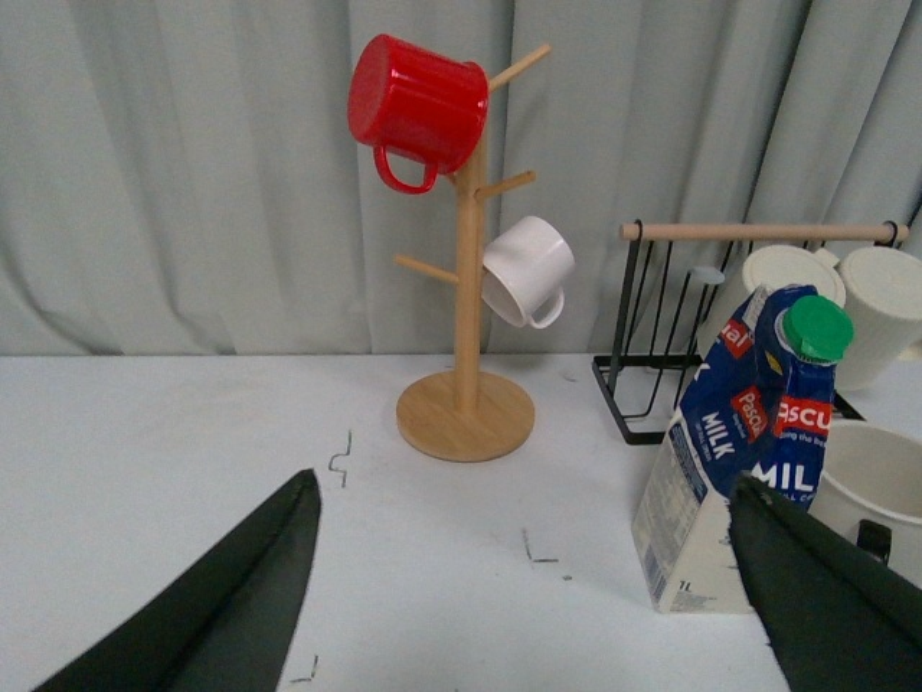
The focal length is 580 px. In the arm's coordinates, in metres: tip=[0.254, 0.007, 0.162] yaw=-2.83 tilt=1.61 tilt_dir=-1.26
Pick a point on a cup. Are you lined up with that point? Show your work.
Cup: pixel (876, 482)
Spot straight below the gripper: below the image
Gap right in the image ~ 0.294 m
Gap up in the image ~ 0.234 m
Image right, in the arm's axes = (cos(yaw), sin(yaw)) = (cos(-2.83), sin(-2.83)) = (-0.952, -0.307)
Image up, in the arm's axes = (-sin(yaw), cos(yaw)) = (0.307, -0.952)
Move = gap right * image right + gap up * image up = 0.294 * (-0.952, -0.307) + 0.234 * (0.307, -0.952) = (-0.208, -0.313) m
New position = tip + move = (0.254, 0.007) + (-0.208, -0.313) = (0.046, -0.306) m
Distance to move = sqrt((-0.208)**2 + (-0.313)**2) = 0.376 m
Lined up (within 0.02 m)? 0.376 >= 0.02, so no
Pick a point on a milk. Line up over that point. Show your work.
Milk: pixel (742, 454)
Spot straight below the gripper: below the image
Gap right in the image ~ 0.144 m
Gap up in the image ~ 0.161 m
Image right, in the arm's axes = (cos(yaw), sin(yaw)) = (cos(-2.83), sin(-2.83)) = (-0.952, -0.307)
Image up, in the arm's axes = (-sin(yaw), cos(yaw)) = (0.307, -0.952)
Move = gap right * image right + gap up * image up = 0.144 * (-0.952, -0.307) + 0.161 * (0.307, -0.952) = (-0.088, -0.197) m
New position = tip + move = (0.254, 0.007) + (-0.088, -0.197) = (0.166, -0.190) m
Distance to move = sqrt((-0.088)**2 + (-0.197)**2) = 0.216 m
Lined up to begin with (within 0.02 m)? 0.216 >= 0.02, so no
